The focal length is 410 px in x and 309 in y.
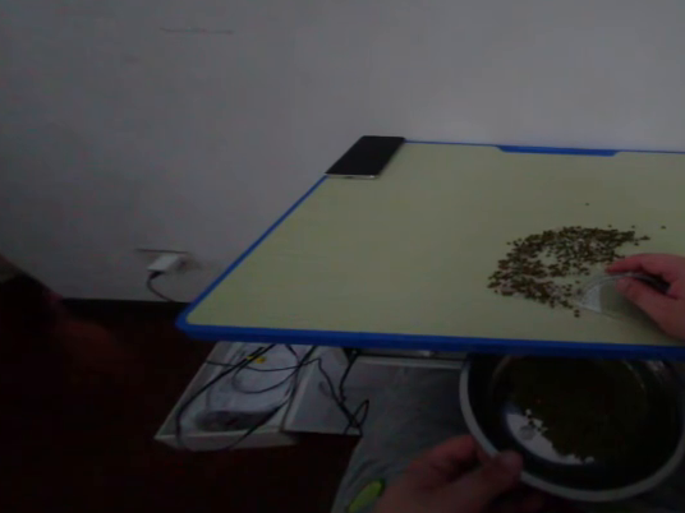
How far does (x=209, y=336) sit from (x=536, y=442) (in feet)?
0.94

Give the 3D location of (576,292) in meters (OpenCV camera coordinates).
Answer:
(0.196, 0.050, 0.328)

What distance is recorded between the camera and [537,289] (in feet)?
1.12

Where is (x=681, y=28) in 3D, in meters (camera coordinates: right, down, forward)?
(0.453, -0.435, 0.403)

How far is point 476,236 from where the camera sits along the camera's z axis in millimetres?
422

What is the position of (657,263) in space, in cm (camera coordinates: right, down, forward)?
(23.5, 1.5, 26.5)

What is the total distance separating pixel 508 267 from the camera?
37.6cm

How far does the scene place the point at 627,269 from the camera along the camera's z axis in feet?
0.94

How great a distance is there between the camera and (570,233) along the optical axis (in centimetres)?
38.6

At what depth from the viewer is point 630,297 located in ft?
0.92

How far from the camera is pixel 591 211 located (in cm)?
41.4

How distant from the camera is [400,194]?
516 millimetres

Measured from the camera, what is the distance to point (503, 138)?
0.59 meters
